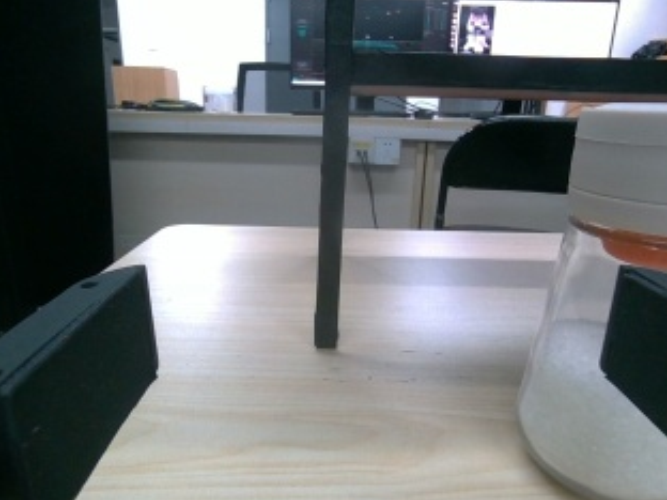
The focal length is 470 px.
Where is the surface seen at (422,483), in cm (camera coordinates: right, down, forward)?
(3.8, 9.9, 19.7)

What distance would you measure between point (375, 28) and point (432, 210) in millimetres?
720

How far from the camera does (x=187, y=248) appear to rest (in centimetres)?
50.2

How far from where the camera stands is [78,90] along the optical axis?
1126 millimetres

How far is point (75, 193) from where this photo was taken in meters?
1.147

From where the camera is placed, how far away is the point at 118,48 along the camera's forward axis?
11.442 ft

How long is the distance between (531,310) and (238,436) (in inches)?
10.15

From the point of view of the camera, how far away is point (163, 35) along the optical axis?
11.091 ft

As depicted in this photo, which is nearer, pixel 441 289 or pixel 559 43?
pixel 441 289

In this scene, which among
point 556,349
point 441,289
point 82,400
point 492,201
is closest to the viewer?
point 82,400

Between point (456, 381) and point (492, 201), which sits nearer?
point (456, 381)

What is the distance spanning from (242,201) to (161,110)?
1.390 ft

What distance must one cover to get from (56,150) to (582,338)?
1.264 m

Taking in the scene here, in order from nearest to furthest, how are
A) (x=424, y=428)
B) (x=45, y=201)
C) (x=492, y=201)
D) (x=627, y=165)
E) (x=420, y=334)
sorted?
(x=627, y=165), (x=424, y=428), (x=420, y=334), (x=45, y=201), (x=492, y=201)

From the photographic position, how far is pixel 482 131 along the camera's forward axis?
966 millimetres

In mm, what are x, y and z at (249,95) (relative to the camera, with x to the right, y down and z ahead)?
(-400, -733, 2198)

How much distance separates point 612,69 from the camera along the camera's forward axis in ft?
0.921

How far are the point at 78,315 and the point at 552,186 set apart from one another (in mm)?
1080

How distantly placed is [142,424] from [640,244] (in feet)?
0.751

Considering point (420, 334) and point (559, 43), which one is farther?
point (559, 43)

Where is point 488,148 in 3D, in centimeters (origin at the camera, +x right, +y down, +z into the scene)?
(32.5, -21.4, 97.9)

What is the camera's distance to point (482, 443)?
0.222 m

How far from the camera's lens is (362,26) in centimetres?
168.3
